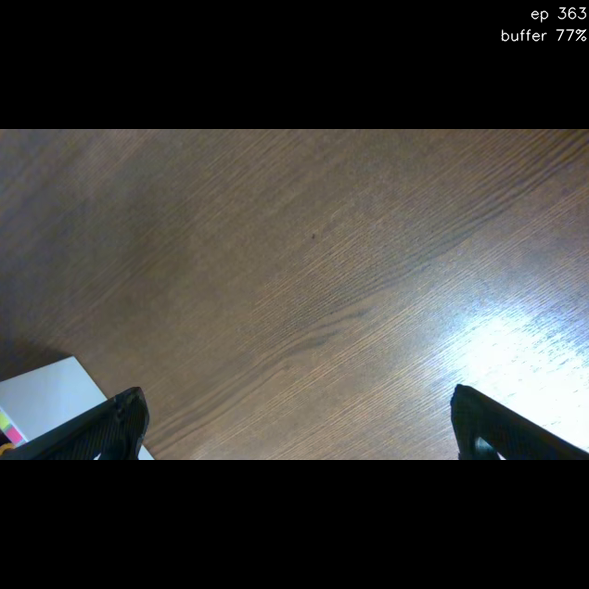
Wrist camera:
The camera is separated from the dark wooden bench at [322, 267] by 305mm.
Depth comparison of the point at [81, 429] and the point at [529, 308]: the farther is the point at [529, 308].
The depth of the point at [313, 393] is 317mm.
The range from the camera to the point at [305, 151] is 296mm.
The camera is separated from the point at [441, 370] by 305mm.
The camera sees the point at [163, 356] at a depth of 326mm.
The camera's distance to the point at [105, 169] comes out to 313mm.
